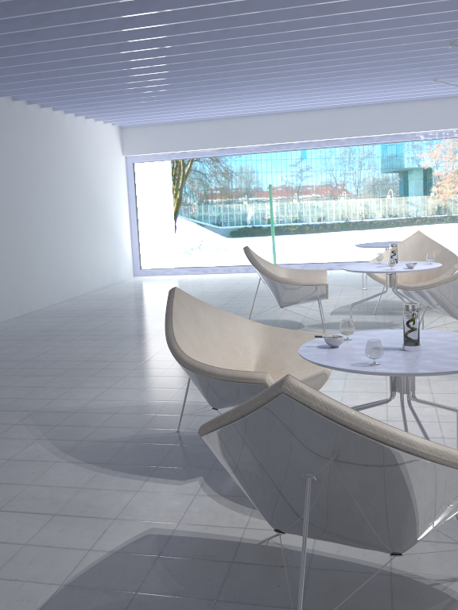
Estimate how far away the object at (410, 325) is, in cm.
281.5
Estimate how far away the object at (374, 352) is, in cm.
261.1
